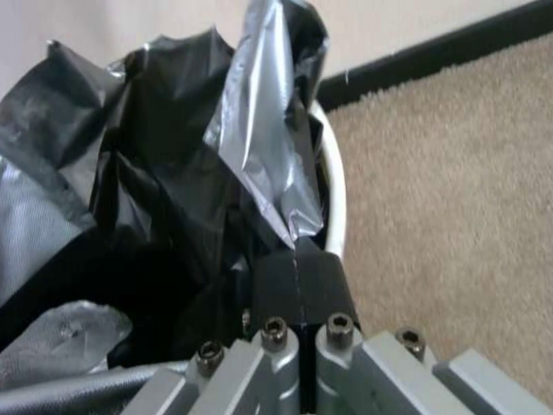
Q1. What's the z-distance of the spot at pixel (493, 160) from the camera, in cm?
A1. About 50.9 cm.

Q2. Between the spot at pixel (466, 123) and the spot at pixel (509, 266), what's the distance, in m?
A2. About 0.188 m, straight-line.

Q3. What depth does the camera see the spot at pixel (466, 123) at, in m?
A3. Depth: 0.544 m.

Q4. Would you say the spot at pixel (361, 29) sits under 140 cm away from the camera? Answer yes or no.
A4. Yes.

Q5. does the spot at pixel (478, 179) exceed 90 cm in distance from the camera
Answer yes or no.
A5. No.

